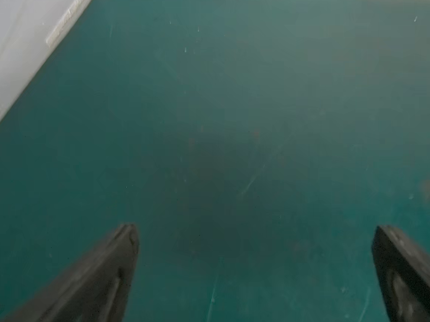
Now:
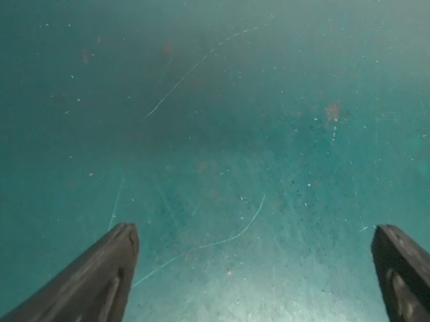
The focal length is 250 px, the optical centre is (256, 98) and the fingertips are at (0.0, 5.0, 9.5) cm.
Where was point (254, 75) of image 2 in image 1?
[335, 153]
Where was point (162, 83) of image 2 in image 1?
[252, 164]
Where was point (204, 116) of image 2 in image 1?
[292, 194]
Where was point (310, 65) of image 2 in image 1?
[392, 140]
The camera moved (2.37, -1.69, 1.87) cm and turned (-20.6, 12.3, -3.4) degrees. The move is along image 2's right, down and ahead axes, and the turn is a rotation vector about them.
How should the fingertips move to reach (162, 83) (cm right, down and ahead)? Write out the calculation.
Same point in image 1: (252, 164)
Lens distortion: small
Corrected for the turn = (252, 164) rotated by (20.6, -12.3, 3.4) degrees = (196, 71)
Parallax in x = 196 - 162 = 34 px
Pixels from centre = 196 - 256 = -60 px
Depth = (focal length * move right - pixels from centre * move ahead) / parallax = (250 * 2.37 - (-60) * 1.87) / 34 = (592.5 - (-112.2)) / 34 = 704.7 / 34 = 20.7 cm
Right of the camera = (x - centre x) * depth / focal length = (162 - 256) * 20.7 / 250 = -7.8 cm
Down from the camera = (y - centre y) * depth / focal length = (83 - 98) * 20.7 / 250 = -1.2 cm
From the fingertips = (right, down, depth) - fingertips = (-7.8, -1.2, 20.7) - (0.0, 5.0, 9.5) = (-7.8, -6.2, 11.2) cm
Between the fingers? no
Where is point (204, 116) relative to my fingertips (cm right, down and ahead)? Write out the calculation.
Same point in image 1: (292, 194)
Lens distortion: small
Corrected for the turn = (292, 194) rotated by (20.6, -12.3, 3.4) degrees = (234, 100)
Parallax in x = 234 - 204 = 30 px
Pixels from centre = 234 - 256 = -22 px
Depth = (focal length * move right - pixels from centre * move ahead) / parallax = (250 * 2.37 - (-22) * 1.87) / 30 = (592.5 - (-41.14)) / 30 = 633.64 / 30 = 21.1 cm
Right of the camera = (x - centre x) * depth / focal length = (204 - 256) * 21.1 / 250 = -4.4 cm
Down from the camera = (y - centre y) * depth / focal length = (116 - 98) * 21.1 / 250 = 1.5 cm
From the fingertips = (right, down, depth) - fingertips = (-4.4, 1.5, 21.1) - (0.0, 5.0, 9.5) = (-4.4, -3.5, 11.6) cm
Between the fingers? no
